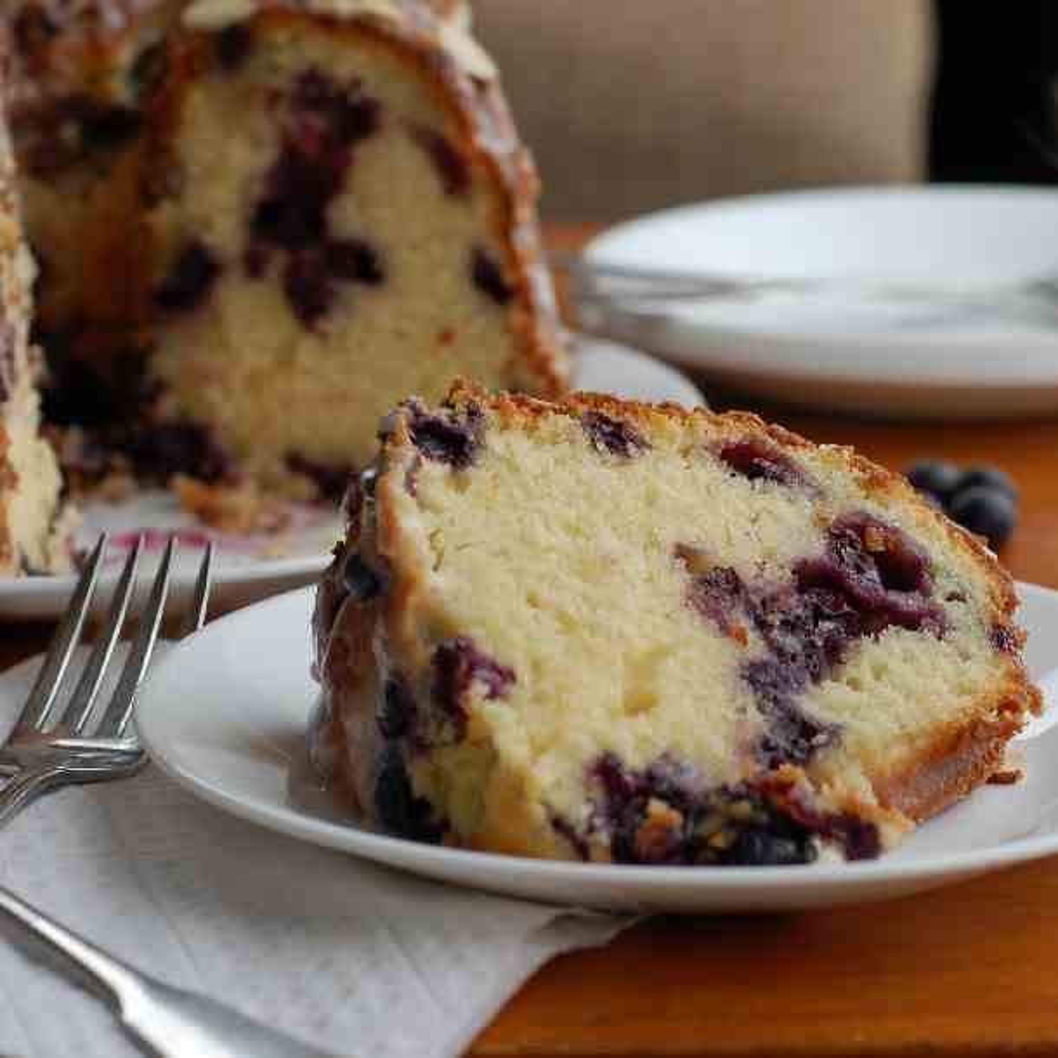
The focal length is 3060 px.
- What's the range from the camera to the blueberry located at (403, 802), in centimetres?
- 40.7 centimetres.
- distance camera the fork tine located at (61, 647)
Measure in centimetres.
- 48.7 centimetres.
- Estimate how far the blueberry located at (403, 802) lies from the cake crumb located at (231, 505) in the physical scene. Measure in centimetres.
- 24.1 centimetres.
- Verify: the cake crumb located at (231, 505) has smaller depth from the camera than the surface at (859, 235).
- Yes.
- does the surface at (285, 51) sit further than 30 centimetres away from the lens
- Yes.
